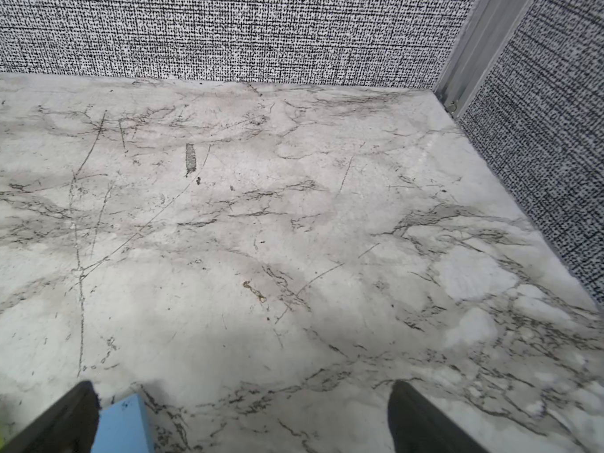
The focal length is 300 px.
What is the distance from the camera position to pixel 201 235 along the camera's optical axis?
21.3 cm

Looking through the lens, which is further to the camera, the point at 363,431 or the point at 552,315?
the point at 552,315

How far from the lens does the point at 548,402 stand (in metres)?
0.19

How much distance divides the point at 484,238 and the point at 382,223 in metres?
0.08

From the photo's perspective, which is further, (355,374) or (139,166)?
(139,166)

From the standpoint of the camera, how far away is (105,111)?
11.28 inches

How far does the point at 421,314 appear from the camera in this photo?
8.26 inches

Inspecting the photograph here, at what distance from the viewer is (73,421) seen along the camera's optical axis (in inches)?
2.71

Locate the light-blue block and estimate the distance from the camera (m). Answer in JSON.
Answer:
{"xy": [121, 452], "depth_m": 0.116}

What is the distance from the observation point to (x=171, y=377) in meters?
0.15

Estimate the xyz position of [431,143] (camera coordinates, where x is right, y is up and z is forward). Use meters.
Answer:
(0.128, 0.080, 0.341)

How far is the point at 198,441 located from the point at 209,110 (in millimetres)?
288

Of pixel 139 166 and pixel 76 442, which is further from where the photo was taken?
pixel 139 166

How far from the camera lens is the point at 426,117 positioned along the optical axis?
373 millimetres

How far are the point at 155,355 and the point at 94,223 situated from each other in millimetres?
112

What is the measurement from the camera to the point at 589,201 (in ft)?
1.06

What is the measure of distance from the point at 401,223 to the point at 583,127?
0.659ft

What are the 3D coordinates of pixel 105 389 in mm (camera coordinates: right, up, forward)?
(-104, -81, 139)
